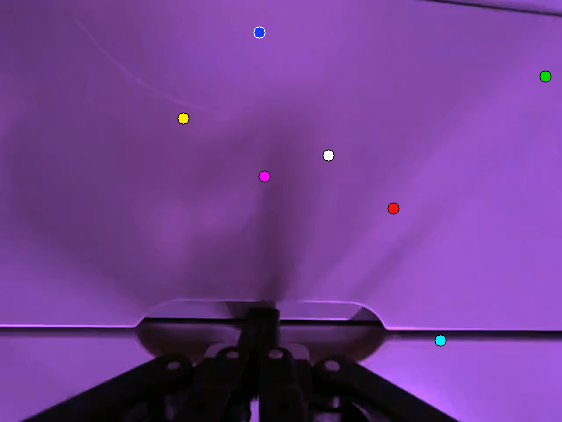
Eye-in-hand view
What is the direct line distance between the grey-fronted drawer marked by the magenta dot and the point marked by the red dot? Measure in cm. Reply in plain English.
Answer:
Looks like 5.7cm.
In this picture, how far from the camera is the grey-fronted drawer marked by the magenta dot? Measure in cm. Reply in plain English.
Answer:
Roughly 14.2cm from the viewpoint.
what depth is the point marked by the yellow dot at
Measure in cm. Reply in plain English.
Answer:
Looks like 13.7cm.
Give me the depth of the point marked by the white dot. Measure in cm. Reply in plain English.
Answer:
It's roughly 14.3cm from the lens.
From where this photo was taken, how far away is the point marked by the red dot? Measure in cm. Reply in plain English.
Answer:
Its depth is about 14.7cm.
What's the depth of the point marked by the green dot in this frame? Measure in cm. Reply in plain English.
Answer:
I'd estimate 14.7cm.
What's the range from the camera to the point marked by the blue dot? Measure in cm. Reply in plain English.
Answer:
Approximately 13.7cm.
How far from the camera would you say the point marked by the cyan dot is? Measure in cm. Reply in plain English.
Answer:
Estimated at 16.1cm.
